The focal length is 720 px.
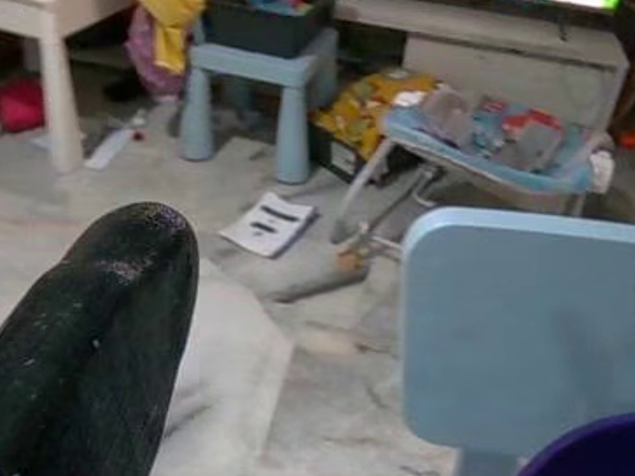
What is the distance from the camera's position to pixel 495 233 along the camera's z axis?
47.8cm

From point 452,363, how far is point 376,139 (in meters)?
1.146

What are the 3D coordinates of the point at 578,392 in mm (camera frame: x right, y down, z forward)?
(196, 116, 529)

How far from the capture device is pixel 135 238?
9.2cm

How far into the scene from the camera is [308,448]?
3.685 ft

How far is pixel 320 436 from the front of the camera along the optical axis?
1.141 m

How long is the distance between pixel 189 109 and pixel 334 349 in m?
0.720

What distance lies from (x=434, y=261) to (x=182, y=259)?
16.03 inches

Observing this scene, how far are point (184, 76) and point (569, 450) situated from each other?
1.421 m

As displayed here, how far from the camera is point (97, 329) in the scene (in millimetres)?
70

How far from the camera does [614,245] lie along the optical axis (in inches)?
18.56

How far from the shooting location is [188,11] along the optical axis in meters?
1.534

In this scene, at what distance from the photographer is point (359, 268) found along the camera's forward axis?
1463 mm

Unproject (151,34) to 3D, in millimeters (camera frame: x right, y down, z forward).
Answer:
(-370, -457, 1573)

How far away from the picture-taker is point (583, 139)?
1.519 meters

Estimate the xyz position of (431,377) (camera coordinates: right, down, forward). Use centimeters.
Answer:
(8.6, 10.4, 53.8)

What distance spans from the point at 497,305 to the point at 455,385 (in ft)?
0.255

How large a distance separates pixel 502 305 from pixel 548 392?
0.284 feet
